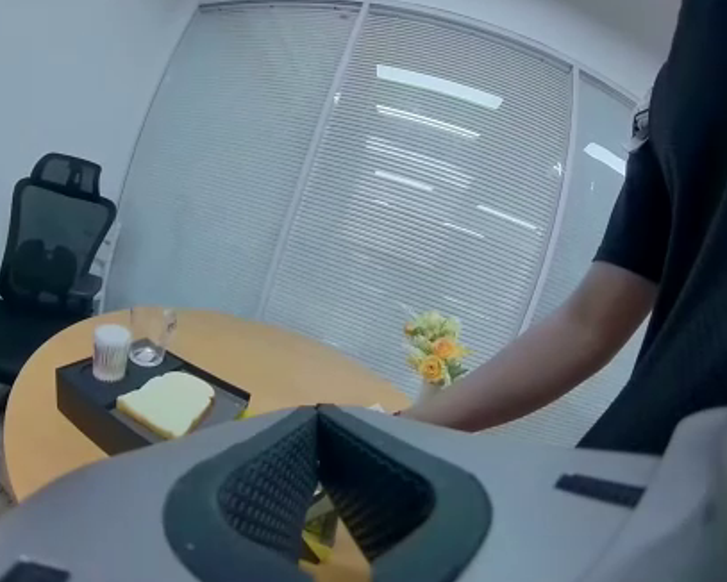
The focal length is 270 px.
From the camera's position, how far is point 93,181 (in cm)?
74.0

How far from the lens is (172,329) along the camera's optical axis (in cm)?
39.9

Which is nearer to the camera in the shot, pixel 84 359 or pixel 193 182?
pixel 84 359

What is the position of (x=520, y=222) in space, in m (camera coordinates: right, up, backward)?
(0.668, 0.274, -1.070)

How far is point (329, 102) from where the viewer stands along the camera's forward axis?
1032 millimetres

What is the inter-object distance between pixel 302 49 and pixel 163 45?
3.010ft

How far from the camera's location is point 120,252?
1152 millimetres

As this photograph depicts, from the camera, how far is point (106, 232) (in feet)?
2.763

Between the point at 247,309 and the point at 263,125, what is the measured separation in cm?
87.8

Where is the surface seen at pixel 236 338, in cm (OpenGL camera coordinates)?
(-41.0, -16.3, -81.6)

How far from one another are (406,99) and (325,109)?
359 millimetres

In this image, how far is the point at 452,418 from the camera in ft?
0.987

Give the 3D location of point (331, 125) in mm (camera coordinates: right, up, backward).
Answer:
(-119, 723, -1048)

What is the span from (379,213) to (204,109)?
1.065 meters

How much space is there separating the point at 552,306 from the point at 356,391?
91.9 cm

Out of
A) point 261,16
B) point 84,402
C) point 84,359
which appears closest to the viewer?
point 84,402

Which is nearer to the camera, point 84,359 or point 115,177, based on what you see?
point 84,359

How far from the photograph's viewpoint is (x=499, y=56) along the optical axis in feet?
3.207

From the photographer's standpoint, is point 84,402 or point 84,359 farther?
point 84,359

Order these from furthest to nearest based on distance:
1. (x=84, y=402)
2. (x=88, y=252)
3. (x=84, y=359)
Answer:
(x=88, y=252), (x=84, y=359), (x=84, y=402)

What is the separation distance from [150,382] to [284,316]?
825 mm

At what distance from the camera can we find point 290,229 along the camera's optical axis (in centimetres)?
110.9

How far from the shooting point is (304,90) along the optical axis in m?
1.030
